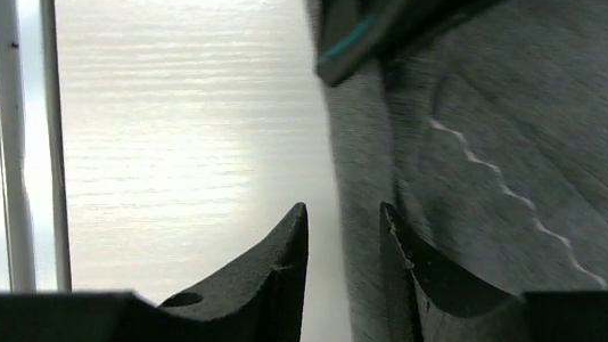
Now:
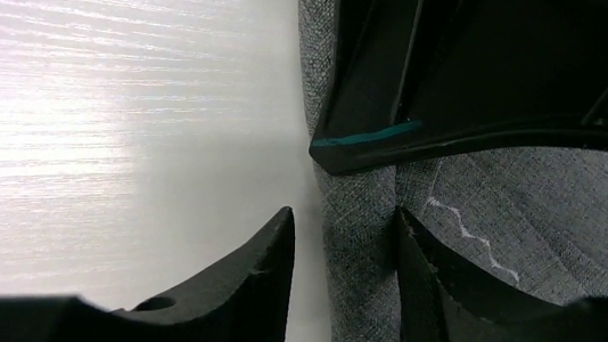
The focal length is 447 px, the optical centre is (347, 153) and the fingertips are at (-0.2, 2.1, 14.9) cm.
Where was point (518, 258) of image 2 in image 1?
[530, 185]
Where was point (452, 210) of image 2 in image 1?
[456, 134]
